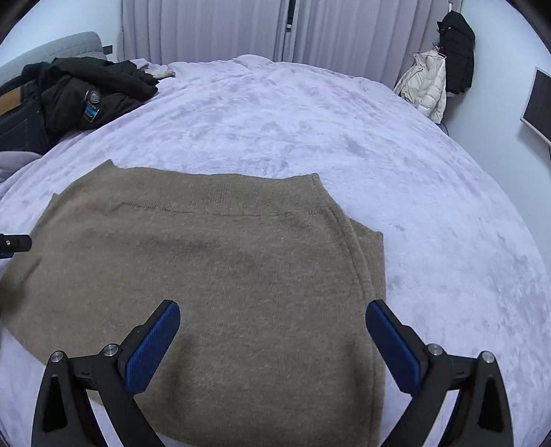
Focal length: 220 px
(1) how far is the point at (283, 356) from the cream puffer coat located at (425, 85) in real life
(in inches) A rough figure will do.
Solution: 73 inches.
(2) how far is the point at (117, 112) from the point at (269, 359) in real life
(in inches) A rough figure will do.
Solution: 25 inches.
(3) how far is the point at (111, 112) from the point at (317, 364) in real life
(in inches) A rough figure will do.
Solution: 26 inches.
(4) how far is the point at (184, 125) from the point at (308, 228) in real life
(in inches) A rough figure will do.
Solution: 13 inches.
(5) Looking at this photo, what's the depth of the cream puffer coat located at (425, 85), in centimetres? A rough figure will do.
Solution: 113 centimetres.
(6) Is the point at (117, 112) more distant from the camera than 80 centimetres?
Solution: Nope.
